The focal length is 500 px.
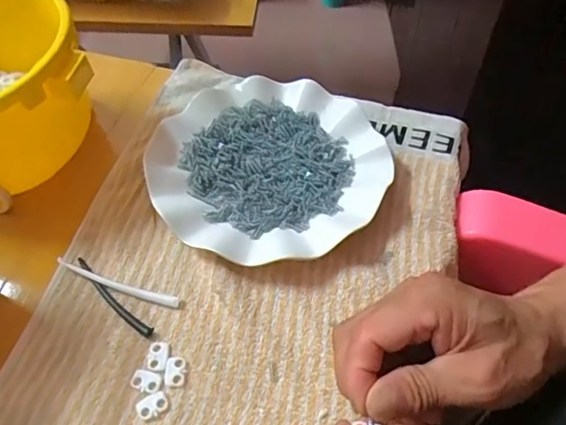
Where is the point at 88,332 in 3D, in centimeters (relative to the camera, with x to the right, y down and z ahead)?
(-12.9, 8.0, 33.3)

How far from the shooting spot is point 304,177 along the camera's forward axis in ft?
1.290

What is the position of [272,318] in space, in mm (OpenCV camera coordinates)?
(-7, 72, 337)

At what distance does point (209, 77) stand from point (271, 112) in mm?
85

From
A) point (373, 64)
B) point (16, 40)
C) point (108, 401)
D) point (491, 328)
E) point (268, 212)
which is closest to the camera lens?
point (491, 328)

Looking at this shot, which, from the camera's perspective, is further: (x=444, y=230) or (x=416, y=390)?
(x=444, y=230)

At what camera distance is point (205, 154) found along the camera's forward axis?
1.327 ft

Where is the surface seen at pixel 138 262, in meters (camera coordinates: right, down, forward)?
(-0.105, 0.036, 0.364)

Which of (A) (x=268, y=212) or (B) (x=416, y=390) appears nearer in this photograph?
(B) (x=416, y=390)

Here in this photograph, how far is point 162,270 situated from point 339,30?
3.694ft

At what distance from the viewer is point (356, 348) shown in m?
0.259

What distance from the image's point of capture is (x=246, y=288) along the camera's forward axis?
351mm

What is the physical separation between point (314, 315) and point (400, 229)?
0.093 meters

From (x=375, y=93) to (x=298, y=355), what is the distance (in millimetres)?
1162

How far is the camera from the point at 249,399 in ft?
1.008

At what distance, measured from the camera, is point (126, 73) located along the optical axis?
48.9 centimetres

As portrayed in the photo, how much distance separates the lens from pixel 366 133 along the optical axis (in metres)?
0.409

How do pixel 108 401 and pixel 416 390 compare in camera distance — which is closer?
pixel 416 390

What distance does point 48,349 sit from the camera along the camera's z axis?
0.326 metres

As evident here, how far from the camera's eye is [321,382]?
31.2 centimetres

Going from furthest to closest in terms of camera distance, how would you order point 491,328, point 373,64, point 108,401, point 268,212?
1. point 373,64
2. point 268,212
3. point 108,401
4. point 491,328

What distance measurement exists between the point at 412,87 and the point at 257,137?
0.820 metres

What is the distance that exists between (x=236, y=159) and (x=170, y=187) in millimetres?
58
